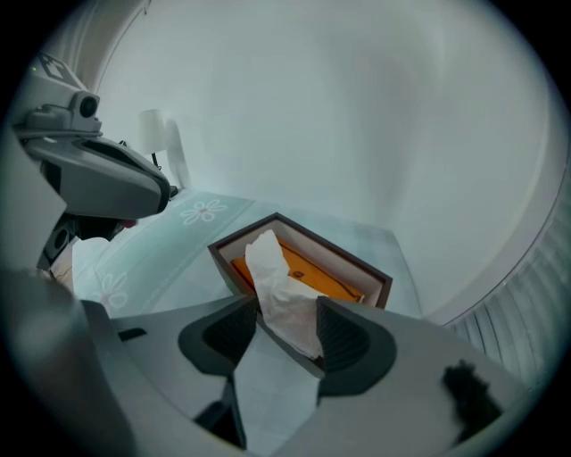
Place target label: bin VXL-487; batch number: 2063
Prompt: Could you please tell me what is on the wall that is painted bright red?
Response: The wall is white, not red.

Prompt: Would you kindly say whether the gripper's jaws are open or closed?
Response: They are at least partly open.

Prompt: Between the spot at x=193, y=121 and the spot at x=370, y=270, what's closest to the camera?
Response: The spot at x=370, y=270

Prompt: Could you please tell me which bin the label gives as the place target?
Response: The label gives bin VXL-487 as the place target.

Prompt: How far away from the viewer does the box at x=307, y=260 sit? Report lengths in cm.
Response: Approximately 19.6 cm

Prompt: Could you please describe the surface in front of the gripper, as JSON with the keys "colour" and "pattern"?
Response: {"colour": "pale blue-green", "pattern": "white flowers"}

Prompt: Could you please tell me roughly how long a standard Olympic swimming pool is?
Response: About 50 metres.

